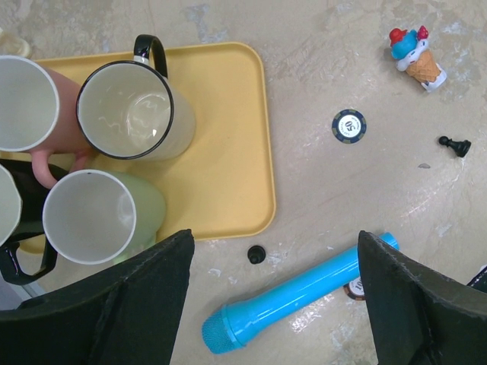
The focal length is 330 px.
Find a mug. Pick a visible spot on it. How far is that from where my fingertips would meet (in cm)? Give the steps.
Where the fingertips would meet: pixel (275, 239), depth ≈ 14.8 cm
Mug: pixel (20, 95), depth ≈ 29.3 cm
Forward = object depth - fingertip depth = 29.3 - 14.8 = 14.5 cm
Right of the fingertips ≈ -23.9 cm
Down from the fingertips ≈ -10.6 cm
Straight-line distance = sqrt(forward^2 + right^2 + down^2) = sqrt(14.5^2 + (-23.9)^2 + (-10.6)^2) = 29.9 cm
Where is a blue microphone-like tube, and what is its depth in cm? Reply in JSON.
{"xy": [234, 325], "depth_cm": 33.8}
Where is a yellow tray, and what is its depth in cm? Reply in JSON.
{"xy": [214, 182], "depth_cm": 37.8}
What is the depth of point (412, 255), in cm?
38.5
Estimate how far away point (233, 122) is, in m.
0.378
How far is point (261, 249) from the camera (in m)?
0.377
